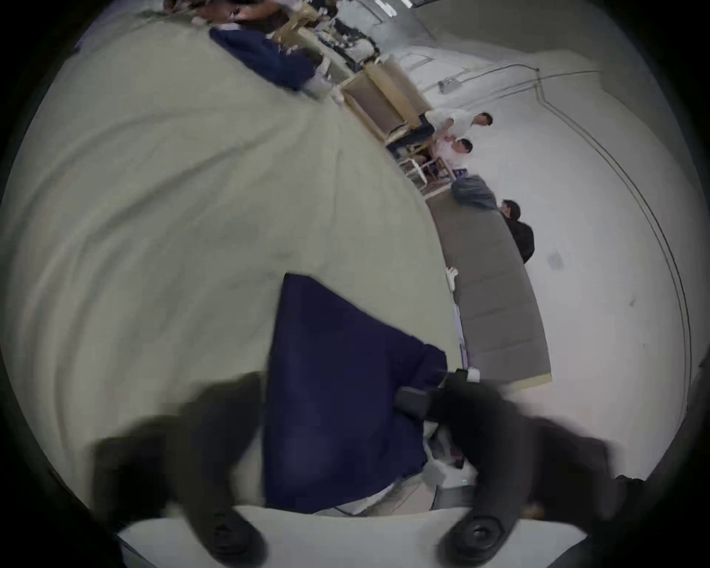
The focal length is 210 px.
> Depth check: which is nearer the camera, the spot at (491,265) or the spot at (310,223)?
The spot at (310,223)
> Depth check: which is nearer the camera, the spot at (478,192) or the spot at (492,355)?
The spot at (492,355)
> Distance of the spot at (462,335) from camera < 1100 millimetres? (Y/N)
Y
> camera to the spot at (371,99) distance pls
940 millimetres
